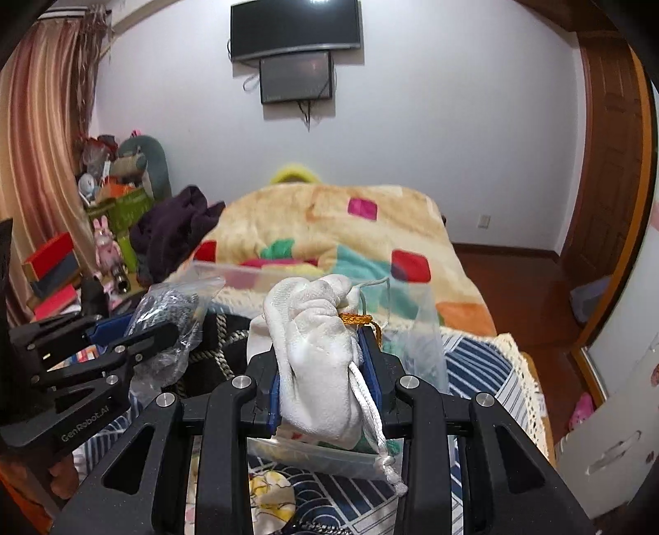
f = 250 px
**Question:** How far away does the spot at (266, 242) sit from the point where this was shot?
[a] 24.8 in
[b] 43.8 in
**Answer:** [a] 24.8 in

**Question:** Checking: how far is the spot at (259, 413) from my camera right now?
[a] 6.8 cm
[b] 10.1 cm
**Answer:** [a] 6.8 cm

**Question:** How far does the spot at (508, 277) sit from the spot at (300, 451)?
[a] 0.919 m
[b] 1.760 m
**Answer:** [b] 1.760 m

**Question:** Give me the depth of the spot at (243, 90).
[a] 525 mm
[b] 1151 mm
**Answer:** [b] 1151 mm

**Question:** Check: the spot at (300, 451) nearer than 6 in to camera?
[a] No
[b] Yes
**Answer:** [b] Yes

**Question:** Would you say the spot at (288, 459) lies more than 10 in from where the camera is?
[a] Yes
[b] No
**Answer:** [b] No

